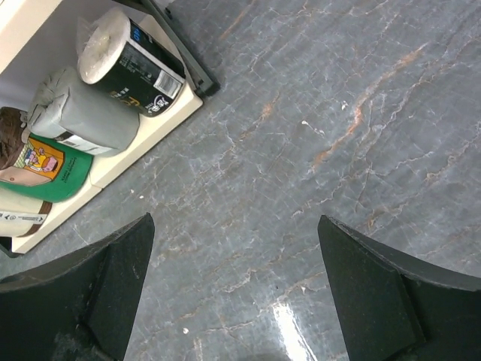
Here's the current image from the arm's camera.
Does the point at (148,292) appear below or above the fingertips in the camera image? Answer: The point at (148,292) appears below the fingertips in the camera image.
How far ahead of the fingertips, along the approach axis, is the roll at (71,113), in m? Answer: Estimated 0.225 m.
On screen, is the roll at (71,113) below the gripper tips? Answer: No.
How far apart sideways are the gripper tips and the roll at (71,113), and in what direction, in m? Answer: Probably 0.210 m left.
